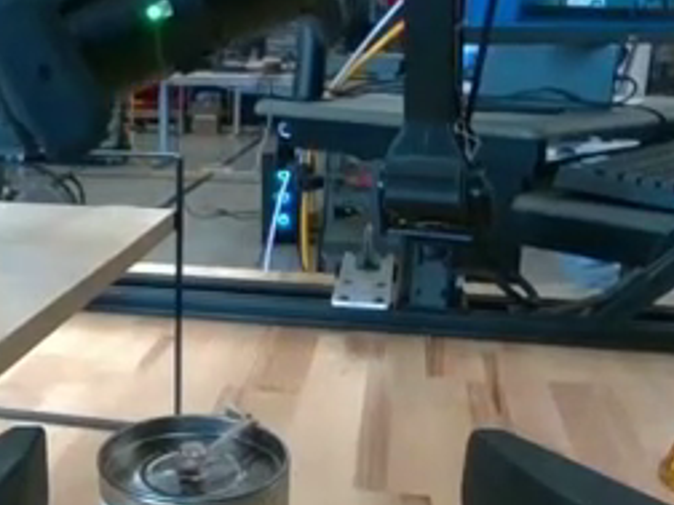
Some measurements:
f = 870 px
Are the camera and the spot at pixel (220,428) separated by more than 8 inches? (yes/no)
Answer: yes
Are the camera and the spot at pixel (46,394) separated by more than 11 inches? (yes/no)
Answer: yes
Are the camera and the spot at pixel (105,263) separated by more than 30 inches? (yes/no)
Answer: no
